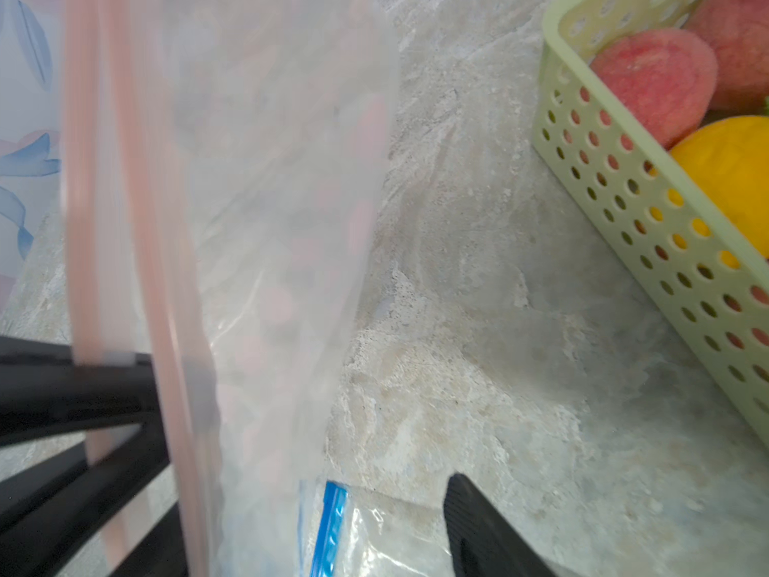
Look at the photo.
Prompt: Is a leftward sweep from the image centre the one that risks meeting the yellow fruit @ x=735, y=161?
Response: no

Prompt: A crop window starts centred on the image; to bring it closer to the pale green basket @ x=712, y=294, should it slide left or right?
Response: right

